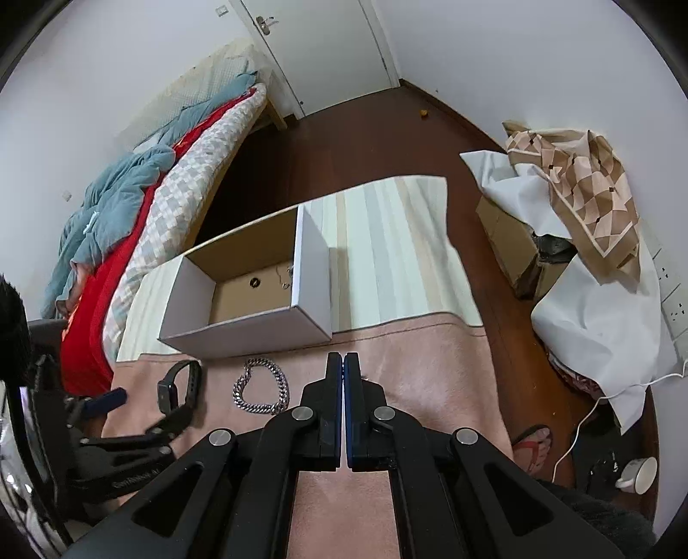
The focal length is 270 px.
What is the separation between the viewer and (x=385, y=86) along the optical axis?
1.72m

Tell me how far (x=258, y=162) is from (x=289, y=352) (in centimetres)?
177.3

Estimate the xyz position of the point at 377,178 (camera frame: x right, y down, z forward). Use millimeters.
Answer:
(156, -501, 1081)

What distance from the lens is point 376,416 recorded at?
0.258 feet

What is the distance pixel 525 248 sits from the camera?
1.591 ft

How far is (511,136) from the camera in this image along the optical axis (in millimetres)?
544

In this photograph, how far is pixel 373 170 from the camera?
1.12 metres

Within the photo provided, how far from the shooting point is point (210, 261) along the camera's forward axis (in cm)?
31.0

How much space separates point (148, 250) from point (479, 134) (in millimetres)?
1356

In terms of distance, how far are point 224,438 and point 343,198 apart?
0.34 metres

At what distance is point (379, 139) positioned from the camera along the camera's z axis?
4.167ft

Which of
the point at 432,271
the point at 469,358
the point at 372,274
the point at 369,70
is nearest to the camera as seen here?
the point at 469,358

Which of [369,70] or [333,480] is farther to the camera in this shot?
[369,70]

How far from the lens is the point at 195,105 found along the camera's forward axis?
1.45m

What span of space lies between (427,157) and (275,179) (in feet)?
2.75

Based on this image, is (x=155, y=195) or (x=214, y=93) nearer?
(x=155, y=195)

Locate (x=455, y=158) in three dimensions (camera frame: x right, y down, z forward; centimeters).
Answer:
(50.6, -59.3, 99.2)

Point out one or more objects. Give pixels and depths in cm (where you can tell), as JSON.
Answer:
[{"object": "black smartwatch", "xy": [178, 387]}, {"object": "silver chain bracelet", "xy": [259, 387]}, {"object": "striped cream cloth", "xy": [388, 257], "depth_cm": 27.2}, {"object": "open white cardboard box", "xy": [241, 332], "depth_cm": 21.9}, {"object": "mug", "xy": [640, 472]}]
